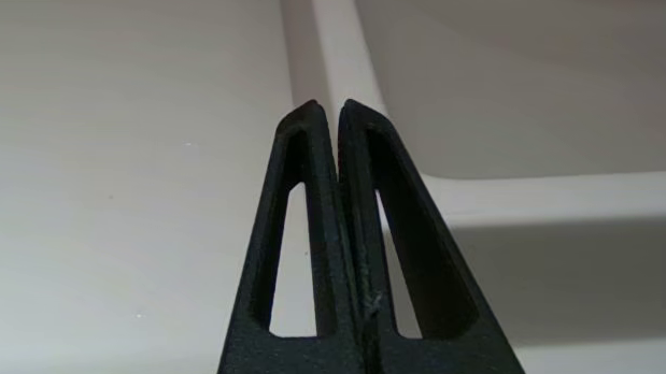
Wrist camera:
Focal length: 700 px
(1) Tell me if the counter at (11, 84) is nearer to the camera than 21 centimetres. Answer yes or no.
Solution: no
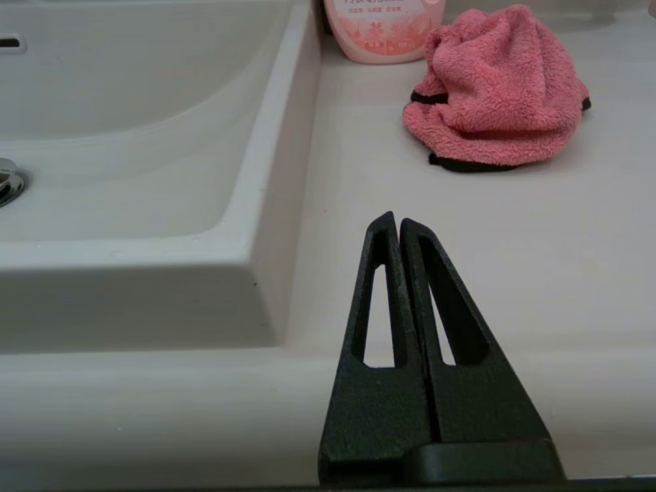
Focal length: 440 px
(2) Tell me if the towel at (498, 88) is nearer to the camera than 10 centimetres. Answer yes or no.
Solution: no
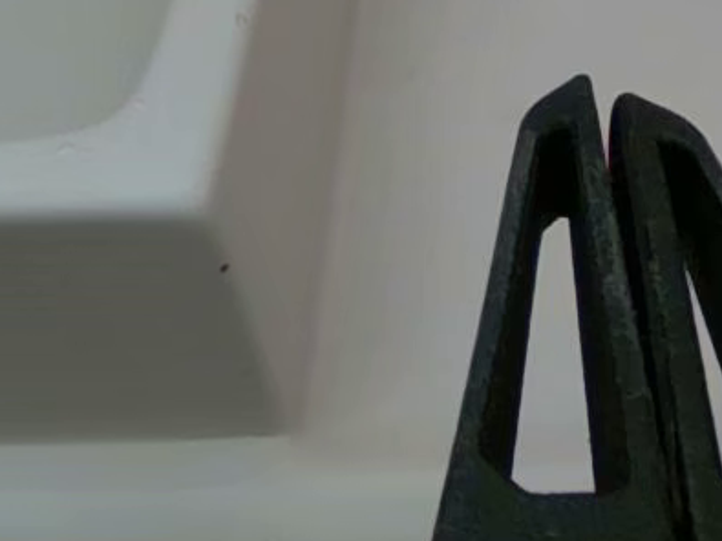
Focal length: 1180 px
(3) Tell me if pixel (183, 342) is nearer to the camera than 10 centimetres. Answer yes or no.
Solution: no
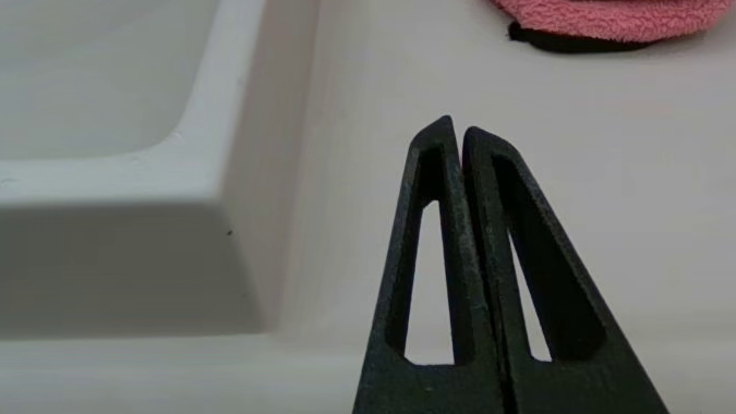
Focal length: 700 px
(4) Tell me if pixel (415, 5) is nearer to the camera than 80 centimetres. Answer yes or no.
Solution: yes
